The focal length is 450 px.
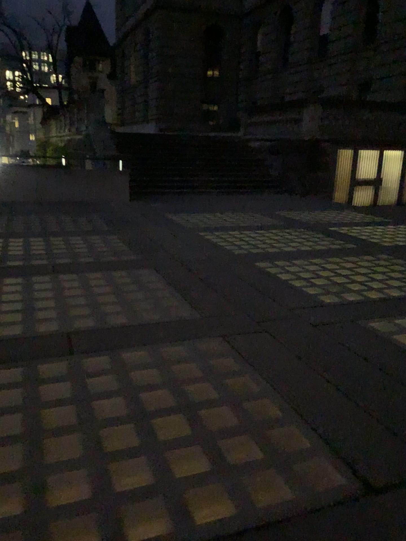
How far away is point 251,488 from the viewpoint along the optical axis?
196 centimetres

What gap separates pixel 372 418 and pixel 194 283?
2613 millimetres

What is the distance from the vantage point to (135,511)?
1.82 metres

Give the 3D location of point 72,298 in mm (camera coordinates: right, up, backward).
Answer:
(-1213, -311, -4195)

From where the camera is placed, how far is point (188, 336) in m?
3.50

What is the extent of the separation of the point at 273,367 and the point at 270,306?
1.26 metres

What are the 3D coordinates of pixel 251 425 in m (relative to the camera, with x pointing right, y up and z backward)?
(0.26, -0.86, -2.41)

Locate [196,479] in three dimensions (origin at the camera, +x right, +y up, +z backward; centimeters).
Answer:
(-2, -96, -200)

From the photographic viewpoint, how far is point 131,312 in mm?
3922

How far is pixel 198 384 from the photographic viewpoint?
2785mm

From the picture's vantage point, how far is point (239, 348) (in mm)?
3328

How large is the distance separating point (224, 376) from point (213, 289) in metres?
1.80

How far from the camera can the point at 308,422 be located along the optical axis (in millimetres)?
2449

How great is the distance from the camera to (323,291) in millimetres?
4766

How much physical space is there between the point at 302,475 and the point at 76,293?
114 inches

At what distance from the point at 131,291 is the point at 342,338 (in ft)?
6.70

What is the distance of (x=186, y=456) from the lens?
2.14 meters
